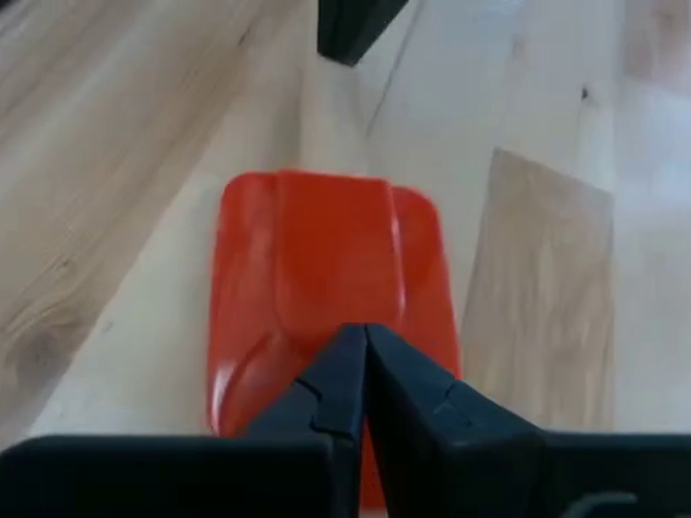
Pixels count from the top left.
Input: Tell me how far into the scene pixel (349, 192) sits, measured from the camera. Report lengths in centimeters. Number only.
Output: 11.6
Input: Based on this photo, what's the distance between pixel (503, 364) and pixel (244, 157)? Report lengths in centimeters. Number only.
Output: 8.5
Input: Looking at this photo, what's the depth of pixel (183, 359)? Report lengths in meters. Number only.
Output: 0.096
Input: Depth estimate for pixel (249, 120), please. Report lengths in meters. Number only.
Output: 0.132
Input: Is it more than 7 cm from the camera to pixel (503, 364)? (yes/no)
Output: yes
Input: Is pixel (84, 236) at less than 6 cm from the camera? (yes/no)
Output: no
